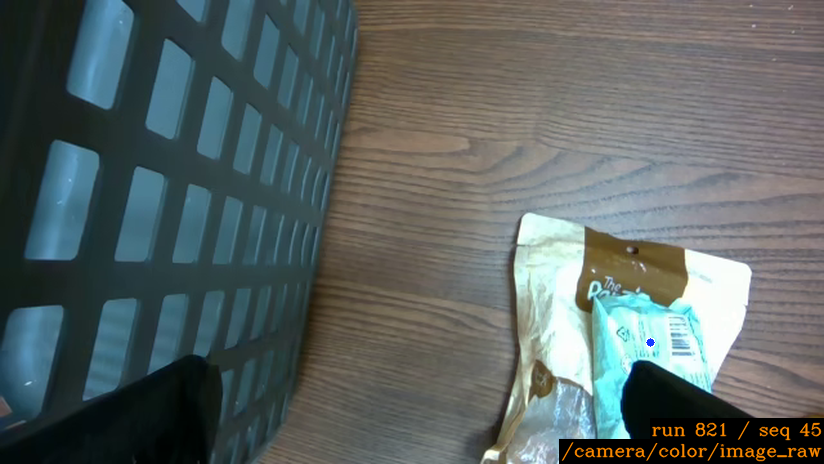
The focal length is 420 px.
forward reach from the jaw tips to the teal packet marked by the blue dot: 12.1cm
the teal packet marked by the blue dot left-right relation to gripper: right
